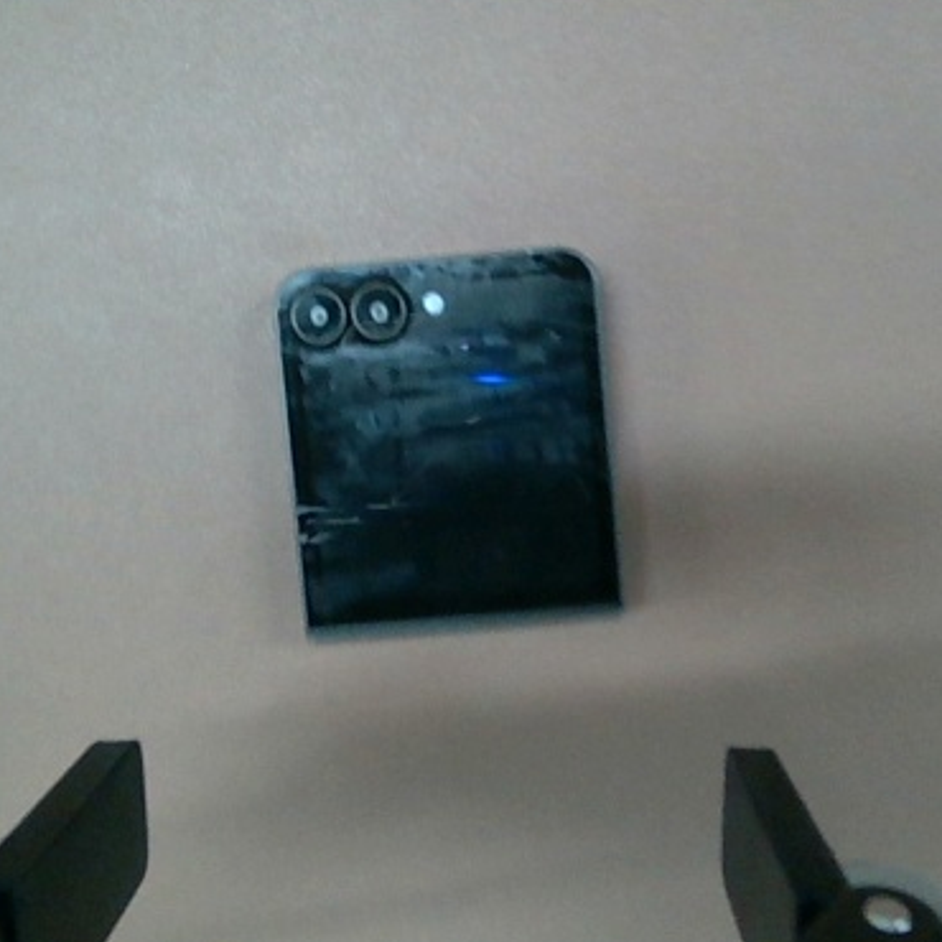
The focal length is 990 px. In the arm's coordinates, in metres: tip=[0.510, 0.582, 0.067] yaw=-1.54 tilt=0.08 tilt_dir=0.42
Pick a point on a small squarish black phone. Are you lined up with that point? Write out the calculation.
Small squarish black phone: at (454, 439)
Going straight down, the gripper lands at: (469, 652)
Gap right in the image ≈ -0.001 m
Gap up in the image ≈ 0.051 m
Image right, in the arm's axes = (cos(yaw), sin(yaw)) = (cos(-1.54), sin(-1.54)) = (0.031, -1.000)
Image up, in the arm's axes = (-sin(yaw), cos(yaw)) = (1.000, 0.031)
Move = gap right · image right + gap up · image up = -0.001 · (0.031, -1.000) + 0.051 · (1.000, 0.031) = (0.051, 0.003) m
Goal = tip + move = (0.510, 0.582) + (0.051, 0.003) = (0.561, 0.585) m
Length of the move = √(0.051² + 0.003²) = 0.051 m
Lined up (within 0.02 m)? 0.051 ≥ 0.02, so no
